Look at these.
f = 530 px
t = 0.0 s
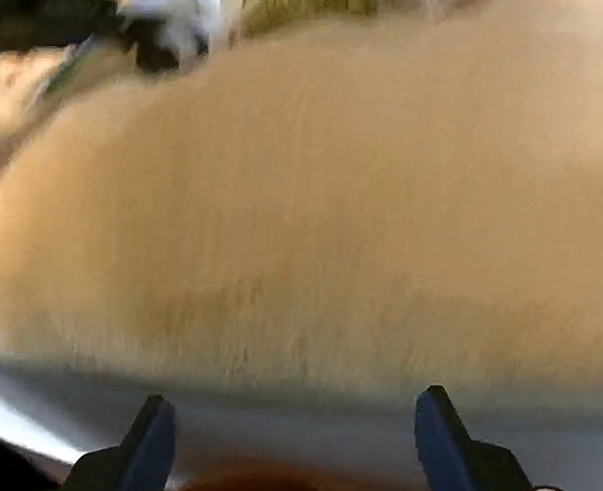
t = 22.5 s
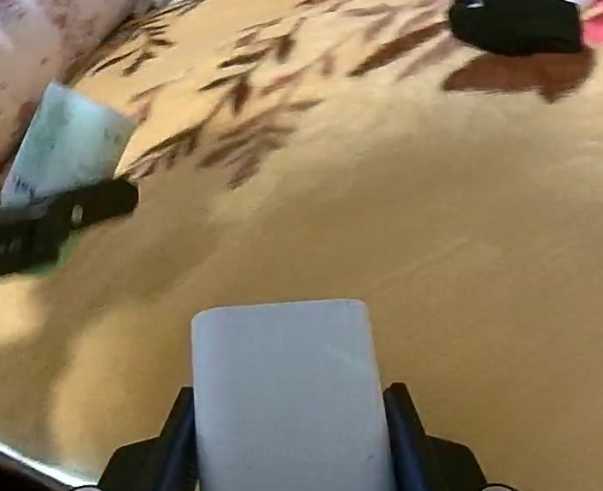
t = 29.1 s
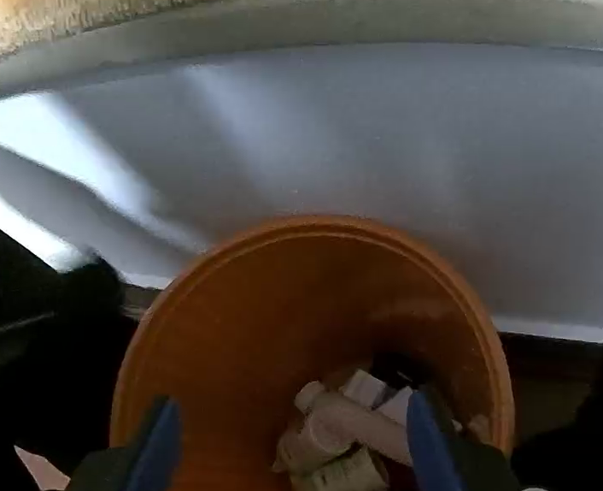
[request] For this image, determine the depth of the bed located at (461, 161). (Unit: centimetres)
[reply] Around 24 centimetres
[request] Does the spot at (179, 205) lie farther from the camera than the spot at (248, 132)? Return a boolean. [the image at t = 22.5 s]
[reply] False
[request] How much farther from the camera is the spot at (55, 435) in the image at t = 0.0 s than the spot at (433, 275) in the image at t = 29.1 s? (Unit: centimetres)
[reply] 23 centimetres
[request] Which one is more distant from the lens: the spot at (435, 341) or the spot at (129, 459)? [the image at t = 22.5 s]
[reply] The spot at (435, 341)
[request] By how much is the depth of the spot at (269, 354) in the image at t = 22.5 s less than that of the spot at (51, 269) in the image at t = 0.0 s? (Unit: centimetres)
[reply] 7 centimetres
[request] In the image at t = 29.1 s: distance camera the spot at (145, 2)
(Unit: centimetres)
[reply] Around 15 centimetres
